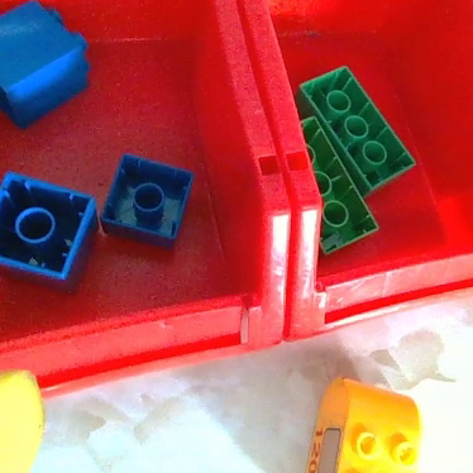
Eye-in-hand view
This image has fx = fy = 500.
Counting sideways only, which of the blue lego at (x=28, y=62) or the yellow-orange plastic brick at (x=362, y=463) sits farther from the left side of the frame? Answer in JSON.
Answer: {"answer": "the yellow-orange plastic brick"}
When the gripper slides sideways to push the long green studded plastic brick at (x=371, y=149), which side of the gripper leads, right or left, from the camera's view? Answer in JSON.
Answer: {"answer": "right"}
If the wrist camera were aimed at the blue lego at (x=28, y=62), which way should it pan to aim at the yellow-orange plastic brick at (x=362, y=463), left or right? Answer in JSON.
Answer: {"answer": "right"}
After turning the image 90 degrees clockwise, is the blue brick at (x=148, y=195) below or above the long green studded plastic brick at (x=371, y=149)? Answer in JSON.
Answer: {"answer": "above"}
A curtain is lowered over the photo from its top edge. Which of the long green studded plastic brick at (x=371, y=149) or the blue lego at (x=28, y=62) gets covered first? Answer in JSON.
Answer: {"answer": "the blue lego"}
